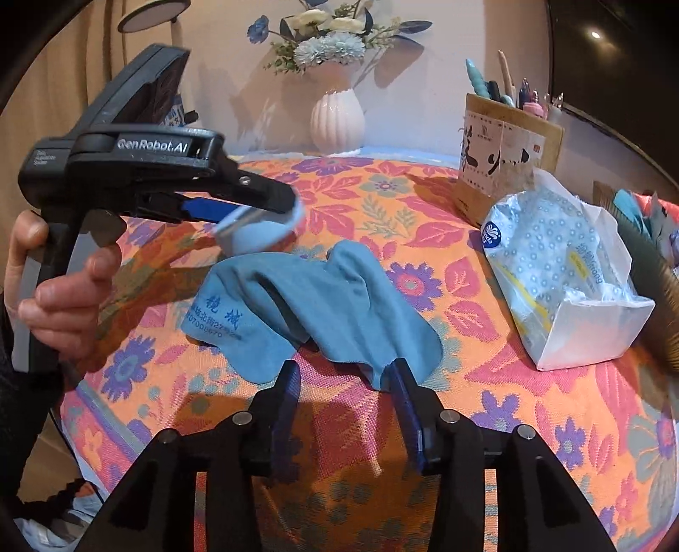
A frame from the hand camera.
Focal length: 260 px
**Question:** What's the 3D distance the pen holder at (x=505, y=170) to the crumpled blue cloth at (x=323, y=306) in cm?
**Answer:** 18.0 cm.

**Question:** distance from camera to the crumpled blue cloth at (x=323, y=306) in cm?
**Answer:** 12.6 cm.

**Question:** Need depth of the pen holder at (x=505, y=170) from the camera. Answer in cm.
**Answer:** 16.1 cm.

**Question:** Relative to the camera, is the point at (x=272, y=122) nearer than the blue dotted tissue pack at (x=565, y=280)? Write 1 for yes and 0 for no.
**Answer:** 0

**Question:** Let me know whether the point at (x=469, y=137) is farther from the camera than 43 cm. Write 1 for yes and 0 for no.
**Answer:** 0

